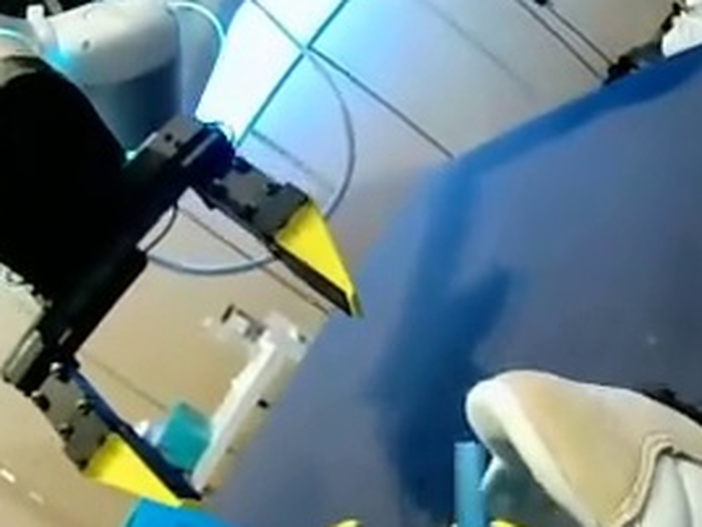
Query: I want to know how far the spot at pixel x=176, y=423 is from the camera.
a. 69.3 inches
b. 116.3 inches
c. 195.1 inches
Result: a
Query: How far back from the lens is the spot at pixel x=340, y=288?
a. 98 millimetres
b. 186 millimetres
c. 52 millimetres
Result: b
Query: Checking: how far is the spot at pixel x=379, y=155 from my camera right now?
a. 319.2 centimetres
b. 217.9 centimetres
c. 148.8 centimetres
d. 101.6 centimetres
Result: b
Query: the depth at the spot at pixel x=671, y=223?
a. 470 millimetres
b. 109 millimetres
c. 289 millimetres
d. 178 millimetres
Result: c
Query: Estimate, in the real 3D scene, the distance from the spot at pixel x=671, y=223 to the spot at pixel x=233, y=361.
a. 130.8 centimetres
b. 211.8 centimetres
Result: b
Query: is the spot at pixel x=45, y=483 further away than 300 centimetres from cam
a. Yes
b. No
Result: b
